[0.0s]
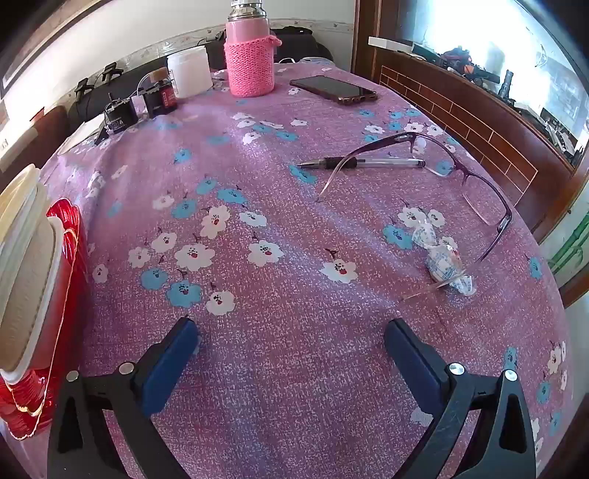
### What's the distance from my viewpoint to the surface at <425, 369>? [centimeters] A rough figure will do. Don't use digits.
Six centimetres.

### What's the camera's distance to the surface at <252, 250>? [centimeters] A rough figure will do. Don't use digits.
Fourteen centimetres.

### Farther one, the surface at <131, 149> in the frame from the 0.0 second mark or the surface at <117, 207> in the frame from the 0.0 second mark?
The surface at <131, 149> in the frame from the 0.0 second mark.

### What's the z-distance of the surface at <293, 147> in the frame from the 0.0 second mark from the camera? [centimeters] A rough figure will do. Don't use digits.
Twenty centimetres.

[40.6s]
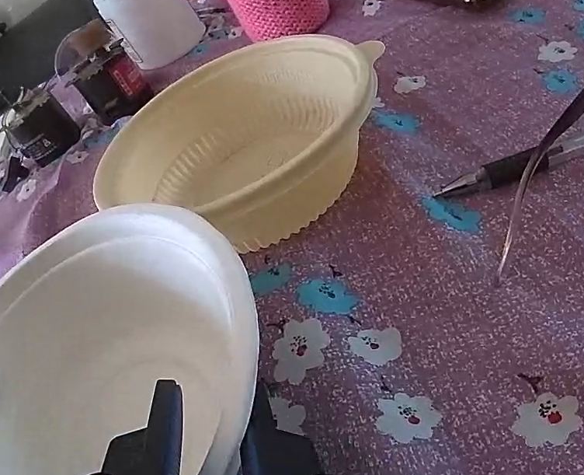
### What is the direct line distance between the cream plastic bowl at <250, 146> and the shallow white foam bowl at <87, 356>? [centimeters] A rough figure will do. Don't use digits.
Fifteen centimetres.

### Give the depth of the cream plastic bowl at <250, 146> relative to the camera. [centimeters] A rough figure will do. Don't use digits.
Twenty-eight centimetres.

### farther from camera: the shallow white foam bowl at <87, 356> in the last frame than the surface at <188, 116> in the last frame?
No.

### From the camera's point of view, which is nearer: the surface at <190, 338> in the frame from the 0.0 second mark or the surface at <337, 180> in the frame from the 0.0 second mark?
The surface at <190, 338> in the frame from the 0.0 second mark.

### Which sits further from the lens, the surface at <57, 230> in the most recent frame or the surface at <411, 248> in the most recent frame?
The surface at <57, 230> in the most recent frame.

